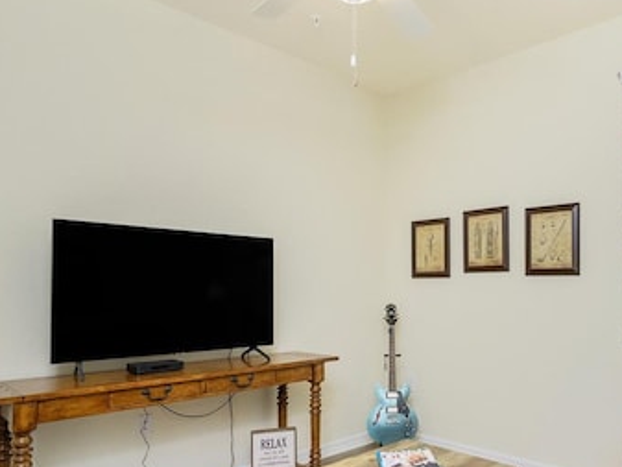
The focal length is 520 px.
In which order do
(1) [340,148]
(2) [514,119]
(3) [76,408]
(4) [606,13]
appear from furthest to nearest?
(1) [340,148], (2) [514,119], (4) [606,13], (3) [76,408]

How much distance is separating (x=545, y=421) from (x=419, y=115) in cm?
240

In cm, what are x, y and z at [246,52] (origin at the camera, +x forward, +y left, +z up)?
(355, 36, 112)

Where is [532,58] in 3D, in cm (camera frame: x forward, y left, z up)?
(326, -143, 112)

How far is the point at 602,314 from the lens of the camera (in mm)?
2718

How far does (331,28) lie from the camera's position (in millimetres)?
3328

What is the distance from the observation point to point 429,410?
3.68 metres

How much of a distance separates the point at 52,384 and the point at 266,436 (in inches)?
47.4

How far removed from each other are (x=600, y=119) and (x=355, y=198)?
72.1 inches

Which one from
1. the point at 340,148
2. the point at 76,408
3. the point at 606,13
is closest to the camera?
the point at 76,408

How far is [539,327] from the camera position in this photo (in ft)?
9.93

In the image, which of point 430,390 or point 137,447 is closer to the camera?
point 137,447

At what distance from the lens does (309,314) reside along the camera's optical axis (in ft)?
12.1

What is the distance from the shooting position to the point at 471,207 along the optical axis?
11.6 feet

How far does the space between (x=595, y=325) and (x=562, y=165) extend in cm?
100

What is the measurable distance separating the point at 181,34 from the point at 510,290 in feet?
8.19

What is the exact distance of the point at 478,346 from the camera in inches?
134

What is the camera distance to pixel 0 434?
8.10ft

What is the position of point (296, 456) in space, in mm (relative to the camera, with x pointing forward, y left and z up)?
(3185, 78, -1391)

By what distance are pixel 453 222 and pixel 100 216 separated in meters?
2.20

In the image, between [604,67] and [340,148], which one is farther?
[340,148]

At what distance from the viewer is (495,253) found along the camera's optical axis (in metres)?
3.34
